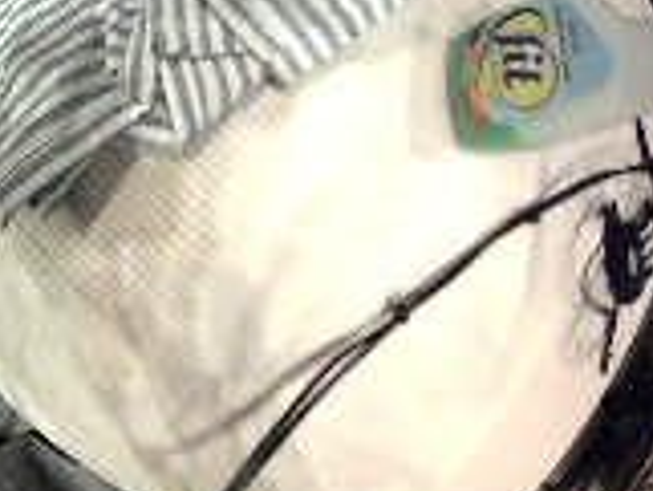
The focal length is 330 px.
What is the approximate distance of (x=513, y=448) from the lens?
284 mm

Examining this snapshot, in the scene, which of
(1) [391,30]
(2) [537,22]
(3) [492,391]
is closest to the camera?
(2) [537,22]

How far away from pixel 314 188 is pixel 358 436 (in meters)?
0.175

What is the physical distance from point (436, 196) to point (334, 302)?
0.295ft

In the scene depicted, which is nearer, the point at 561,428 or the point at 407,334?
the point at 407,334

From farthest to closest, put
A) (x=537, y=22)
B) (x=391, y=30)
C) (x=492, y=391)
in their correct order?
(x=492, y=391), (x=391, y=30), (x=537, y=22)

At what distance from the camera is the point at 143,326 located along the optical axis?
16.5 cm

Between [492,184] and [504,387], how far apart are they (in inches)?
7.17

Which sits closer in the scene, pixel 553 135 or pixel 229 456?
pixel 553 135

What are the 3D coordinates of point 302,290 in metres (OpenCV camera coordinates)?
(-0.014, 0.025, 0.186)

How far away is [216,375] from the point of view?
7.05 inches

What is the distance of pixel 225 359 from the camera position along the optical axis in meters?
0.179

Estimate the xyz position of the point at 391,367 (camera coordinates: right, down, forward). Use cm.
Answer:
(4.2, 8.3, 21.2)

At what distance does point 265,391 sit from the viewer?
7.40 inches

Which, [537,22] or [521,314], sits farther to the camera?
[521,314]

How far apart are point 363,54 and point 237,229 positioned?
12.6 centimetres

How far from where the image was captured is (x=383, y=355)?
209 mm

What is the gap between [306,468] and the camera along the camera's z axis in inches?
8.24

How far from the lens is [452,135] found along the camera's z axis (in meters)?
0.197

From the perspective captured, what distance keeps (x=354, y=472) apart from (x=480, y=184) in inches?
9.26

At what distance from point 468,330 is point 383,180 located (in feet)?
0.425

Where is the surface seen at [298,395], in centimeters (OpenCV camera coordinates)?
(-1.7, 8.6, 17.9)

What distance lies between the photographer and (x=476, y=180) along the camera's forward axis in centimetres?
20.6
